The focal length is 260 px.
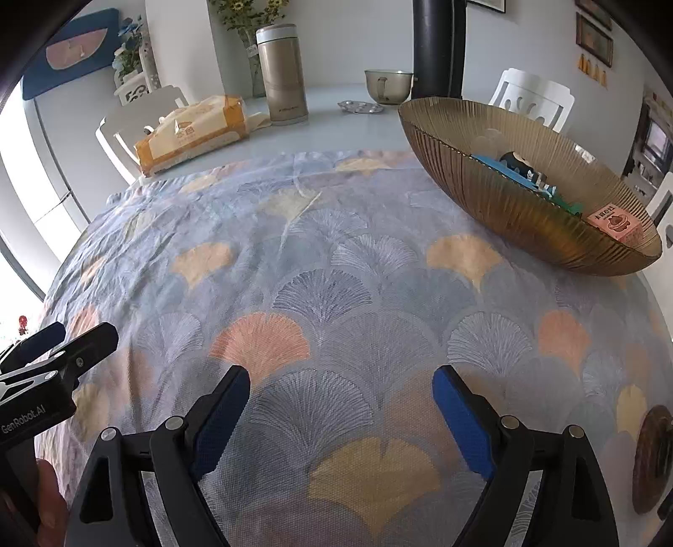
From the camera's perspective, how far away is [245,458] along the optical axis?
0.099 m

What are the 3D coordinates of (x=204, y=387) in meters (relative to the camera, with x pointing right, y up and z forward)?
(-0.072, -0.047, 0.121)

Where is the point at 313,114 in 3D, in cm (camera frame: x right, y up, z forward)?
(-4.9, 35.1, 40.3)

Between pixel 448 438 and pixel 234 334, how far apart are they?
125 millimetres

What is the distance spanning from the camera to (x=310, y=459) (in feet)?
0.325

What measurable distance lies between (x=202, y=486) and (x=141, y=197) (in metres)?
0.367

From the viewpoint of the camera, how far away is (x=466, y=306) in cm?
14.0

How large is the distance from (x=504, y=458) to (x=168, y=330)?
185mm

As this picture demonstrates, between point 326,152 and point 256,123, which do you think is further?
point 256,123

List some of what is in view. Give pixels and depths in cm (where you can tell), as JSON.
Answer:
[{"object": "pink carton", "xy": [615, 222]}, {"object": "brown disc", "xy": [652, 459]}, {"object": "blue toy car", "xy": [511, 171], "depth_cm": 15.8}, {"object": "amber ribbed glass bowl", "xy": [496, 198]}]

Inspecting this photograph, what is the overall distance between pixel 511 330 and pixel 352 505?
12.6 centimetres

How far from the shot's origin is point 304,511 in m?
0.084

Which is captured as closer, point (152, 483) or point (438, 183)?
point (152, 483)

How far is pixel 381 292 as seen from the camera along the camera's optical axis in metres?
0.150

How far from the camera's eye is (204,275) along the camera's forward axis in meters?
0.168

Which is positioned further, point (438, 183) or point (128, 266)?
point (128, 266)

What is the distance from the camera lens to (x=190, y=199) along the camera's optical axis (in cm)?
23.6

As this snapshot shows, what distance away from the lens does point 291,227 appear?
19.0 cm
